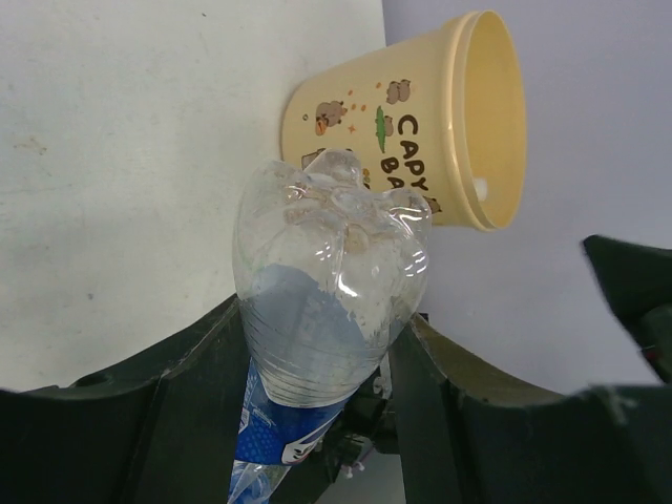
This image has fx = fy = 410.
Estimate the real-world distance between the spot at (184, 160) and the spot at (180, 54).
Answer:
0.106 m
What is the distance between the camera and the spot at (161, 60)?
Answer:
0.397 m
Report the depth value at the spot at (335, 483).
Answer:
0.642 m
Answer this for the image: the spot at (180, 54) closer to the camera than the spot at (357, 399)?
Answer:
Yes
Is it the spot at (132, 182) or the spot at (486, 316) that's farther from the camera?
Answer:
The spot at (486, 316)
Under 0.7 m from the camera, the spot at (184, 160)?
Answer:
Yes
